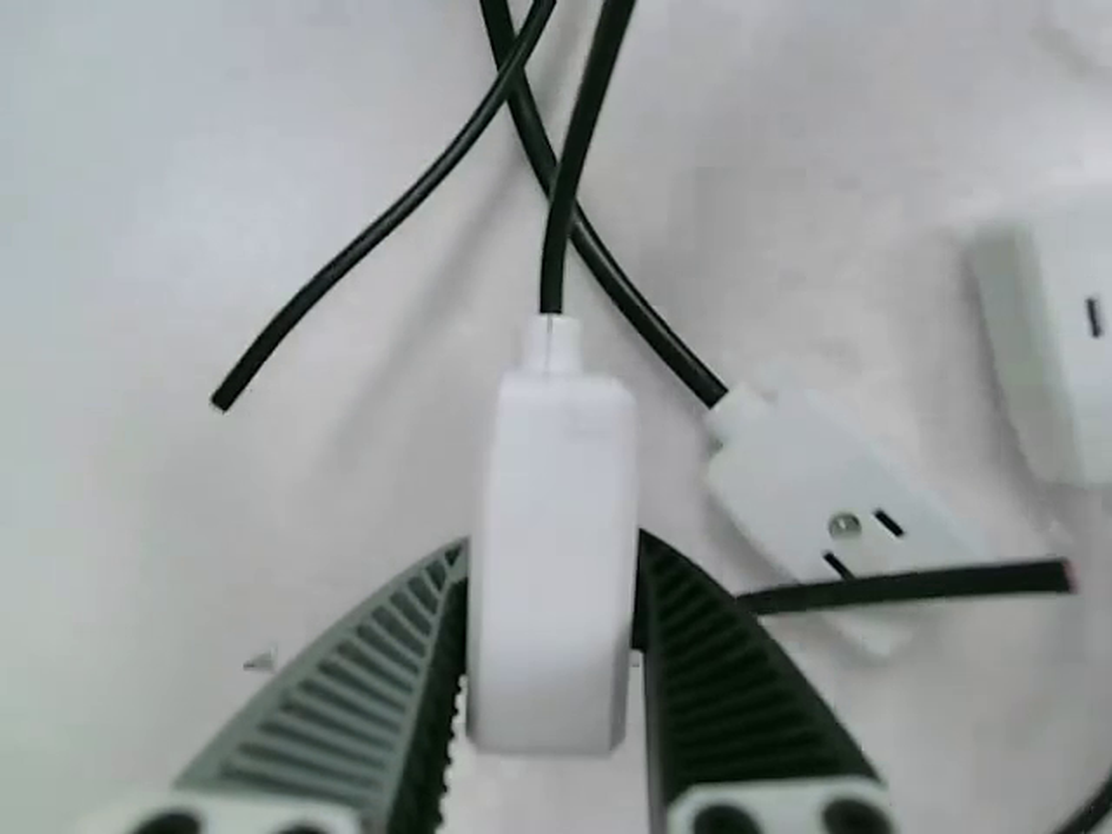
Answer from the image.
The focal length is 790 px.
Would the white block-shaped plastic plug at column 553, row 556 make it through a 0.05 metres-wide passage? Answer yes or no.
Yes
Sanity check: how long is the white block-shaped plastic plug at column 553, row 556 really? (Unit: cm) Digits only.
5.8
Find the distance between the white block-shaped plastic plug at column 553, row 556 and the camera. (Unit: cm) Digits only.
10.2
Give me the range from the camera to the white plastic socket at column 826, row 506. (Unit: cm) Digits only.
12.2
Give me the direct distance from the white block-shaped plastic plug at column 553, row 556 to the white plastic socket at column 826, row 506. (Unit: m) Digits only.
0.047
